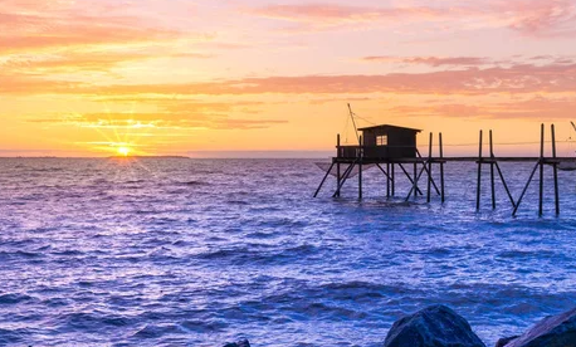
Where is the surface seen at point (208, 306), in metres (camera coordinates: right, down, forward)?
(-1.91, 3.18, 16.58)

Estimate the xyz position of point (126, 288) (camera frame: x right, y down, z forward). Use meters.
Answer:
(-4.52, 3.22, 19.44)

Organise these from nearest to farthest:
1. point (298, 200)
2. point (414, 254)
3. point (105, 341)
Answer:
point (105, 341)
point (414, 254)
point (298, 200)

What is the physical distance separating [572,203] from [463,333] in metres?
50.8

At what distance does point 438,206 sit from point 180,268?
30.7 metres

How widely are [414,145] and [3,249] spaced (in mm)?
31794

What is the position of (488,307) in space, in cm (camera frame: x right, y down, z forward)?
(465, 311, 1581)

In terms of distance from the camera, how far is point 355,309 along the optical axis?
15.7 m

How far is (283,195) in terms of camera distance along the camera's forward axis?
67.8 metres

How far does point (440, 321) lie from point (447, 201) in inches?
1896

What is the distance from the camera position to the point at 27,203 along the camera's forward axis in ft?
192

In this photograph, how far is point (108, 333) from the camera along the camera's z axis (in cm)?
1421

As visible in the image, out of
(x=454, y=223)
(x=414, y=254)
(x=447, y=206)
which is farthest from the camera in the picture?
(x=447, y=206)

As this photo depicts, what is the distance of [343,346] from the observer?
12.5 meters

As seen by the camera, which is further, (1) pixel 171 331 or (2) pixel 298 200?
(2) pixel 298 200

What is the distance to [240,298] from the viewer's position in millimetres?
17383

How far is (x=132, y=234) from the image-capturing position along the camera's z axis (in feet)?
116

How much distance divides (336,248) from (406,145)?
81.3 feet

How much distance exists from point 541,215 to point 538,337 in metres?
34.9

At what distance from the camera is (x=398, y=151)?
50.9 metres

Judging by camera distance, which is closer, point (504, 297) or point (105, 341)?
point (105, 341)

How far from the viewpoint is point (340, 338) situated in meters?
13.0

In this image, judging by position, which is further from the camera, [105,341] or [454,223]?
[454,223]
